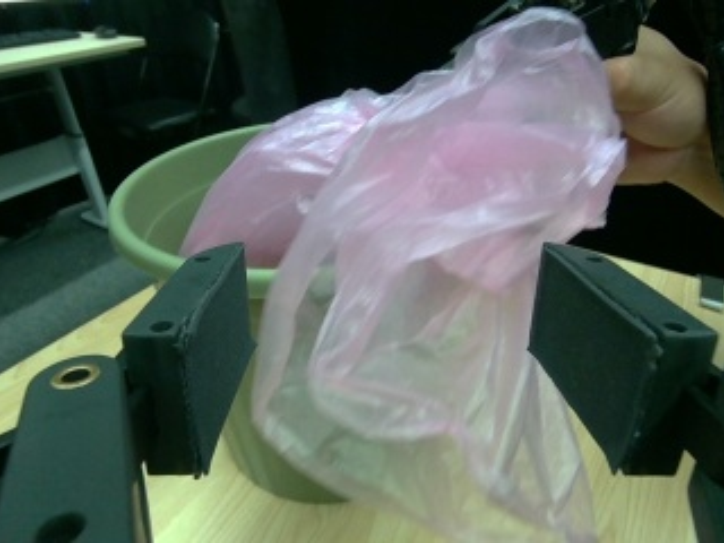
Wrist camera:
Which one's further back, the point at column 673, row 401 or the point at column 32, row 37? -> the point at column 32, row 37
Which one's further back, the point at column 57, row 250 or the point at column 385, row 44? -> the point at column 57, row 250
Find the depth of the point at column 98, row 191. A rough figure will do. -> about 7 feet
How far is the point at column 154, row 50 from me, looking through this camera? A rough figure will do. -> about 7 feet
Estimate the distance between the camera and the point at column 26, row 222. A rough figure will do. -> about 7 feet
Between the point at column 673, row 401 and the point at column 154, row 50, how far is it? A rough figure will do. -> about 8 feet
Estimate how far the point at column 98, row 191 lies from the point at column 57, row 250 in the physical scene. A rough figure will do. -> about 1 foot
